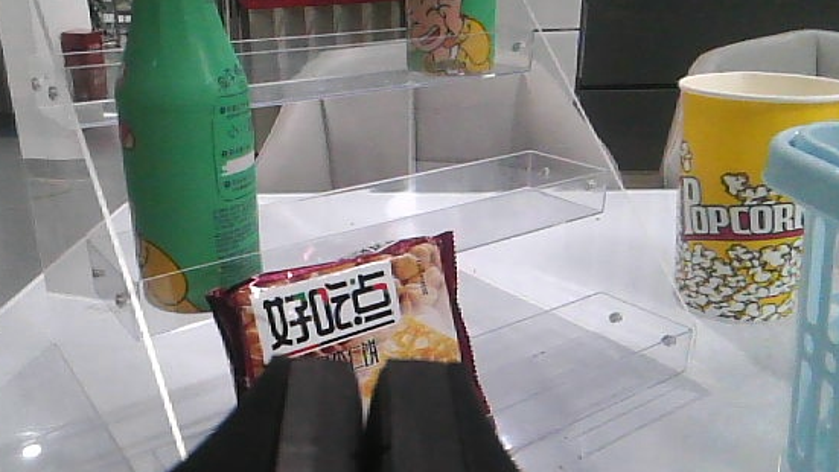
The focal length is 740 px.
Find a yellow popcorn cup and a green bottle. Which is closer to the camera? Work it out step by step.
Yellow popcorn cup: at (740, 230), depth ~ 55.5 cm
Green bottle: at (181, 87), depth ~ 35.0 cm
Comparison: 35.0 < 55.5
Closer: green bottle
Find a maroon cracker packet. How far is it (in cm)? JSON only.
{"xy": [375, 306], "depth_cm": 38.3}
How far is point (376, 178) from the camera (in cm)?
106.7
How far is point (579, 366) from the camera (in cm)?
52.8
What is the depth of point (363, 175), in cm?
105.9
